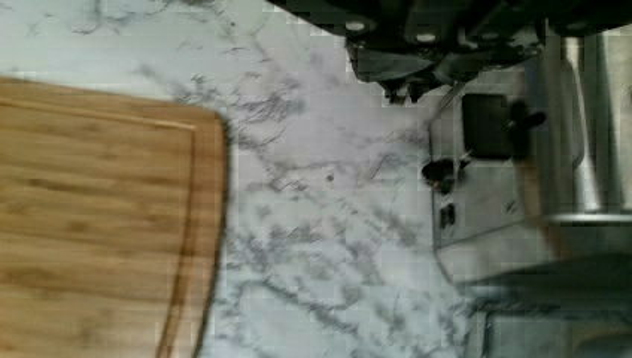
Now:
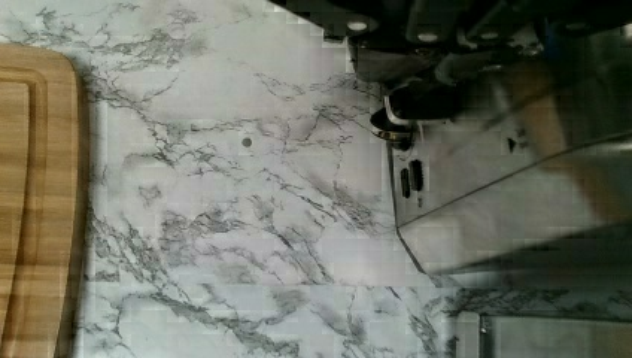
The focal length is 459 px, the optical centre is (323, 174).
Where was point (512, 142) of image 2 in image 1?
[507, 207]
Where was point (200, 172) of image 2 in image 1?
[297, 198]
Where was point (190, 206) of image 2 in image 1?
[289, 222]
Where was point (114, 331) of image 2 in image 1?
[236, 305]
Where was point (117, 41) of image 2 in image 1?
[245, 100]
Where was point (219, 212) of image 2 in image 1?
[308, 228]
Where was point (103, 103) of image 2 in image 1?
[235, 146]
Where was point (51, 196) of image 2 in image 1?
[204, 210]
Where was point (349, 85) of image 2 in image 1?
[406, 139]
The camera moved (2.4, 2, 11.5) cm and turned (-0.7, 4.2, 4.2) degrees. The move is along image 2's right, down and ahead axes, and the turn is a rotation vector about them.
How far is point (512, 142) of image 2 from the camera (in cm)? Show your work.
In image 1: (507, 207)
Lens distortion: small
With the camera's turn undone = (507, 207) rotated by (0.7, -4.2, -4.2) degrees = (471, 189)
Parallax in y = 189 - 142 = 47 px
Pixels from centre = 189 - 174 = 15 px
Depth = (focal length * move down - pixels from centre * move ahead) / parallax = (459 * 2 - 15 * 11.5) / 47 = (918 - 172.5) / 47 = 745.5 / 47 = 15.9 cm
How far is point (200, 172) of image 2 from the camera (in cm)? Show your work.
In image 1: (297, 198)
Lens distortion: small
With the camera's turn undone = (297, 198) rotated by (0.7, -4.2, -4.2) degrees = (265, 196)
Parallax in x = 265 - 200 = 65 px
Pixels from centre = 265 - 323 = -58 px
Depth = (focal length * move right - pixels from centre * move ahead) / parallax = (459 * 2.4 - (-58) * 11.5) / 65 = (1101.6 - (-667)) / 65 = 1768.6 / 65 = 27.2 cm
